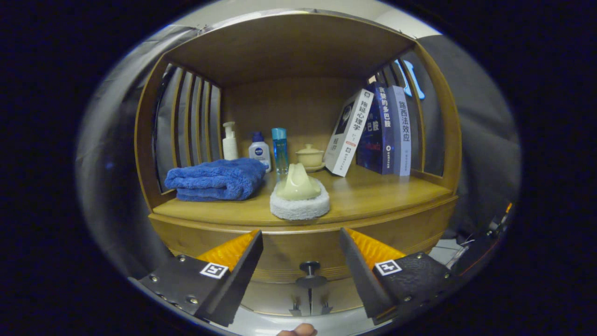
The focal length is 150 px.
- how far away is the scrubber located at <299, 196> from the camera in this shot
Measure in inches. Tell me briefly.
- Maybe 6.5 inches.
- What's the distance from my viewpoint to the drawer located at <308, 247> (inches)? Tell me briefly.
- Somewhere near 6.0 inches.
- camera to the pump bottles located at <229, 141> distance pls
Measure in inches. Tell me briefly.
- About 16.0 inches from the camera.
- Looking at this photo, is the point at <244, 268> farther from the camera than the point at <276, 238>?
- no
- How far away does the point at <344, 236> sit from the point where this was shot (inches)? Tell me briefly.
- Somewhere near 5.0 inches.
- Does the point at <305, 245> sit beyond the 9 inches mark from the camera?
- no
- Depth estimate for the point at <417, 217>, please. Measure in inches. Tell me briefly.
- Approximately 6.2 inches.
